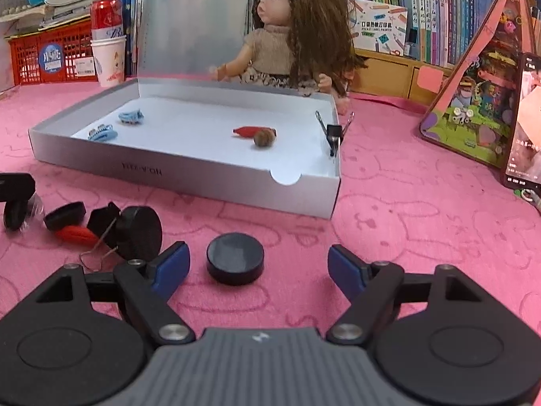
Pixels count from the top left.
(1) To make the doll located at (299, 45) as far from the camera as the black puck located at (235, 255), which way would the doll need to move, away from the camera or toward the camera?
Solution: toward the camera
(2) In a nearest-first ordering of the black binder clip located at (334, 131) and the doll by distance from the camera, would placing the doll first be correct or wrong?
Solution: wrong
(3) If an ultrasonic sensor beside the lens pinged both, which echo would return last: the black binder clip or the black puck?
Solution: the black binder clip
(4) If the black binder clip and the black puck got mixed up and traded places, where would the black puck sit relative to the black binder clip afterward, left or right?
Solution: right
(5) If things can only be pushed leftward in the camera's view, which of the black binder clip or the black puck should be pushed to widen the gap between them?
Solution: the black puck
